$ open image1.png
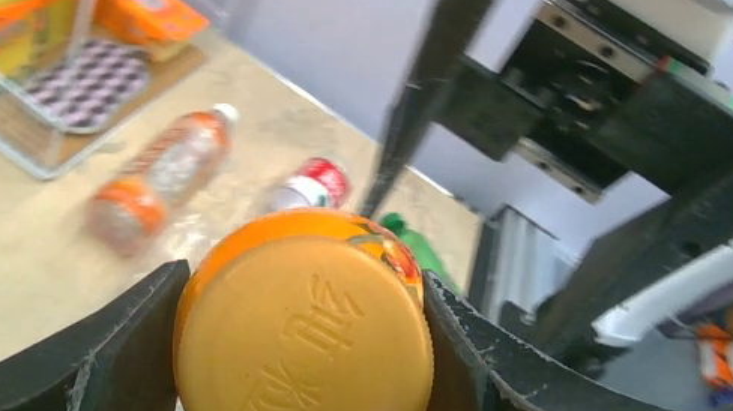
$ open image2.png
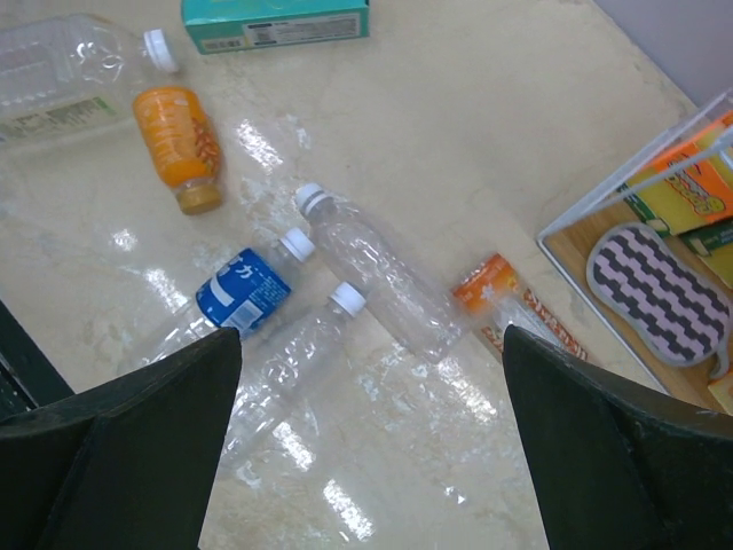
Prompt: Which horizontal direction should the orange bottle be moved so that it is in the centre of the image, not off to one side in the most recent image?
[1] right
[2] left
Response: [1] right

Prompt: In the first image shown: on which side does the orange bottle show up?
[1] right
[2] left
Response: [2] left

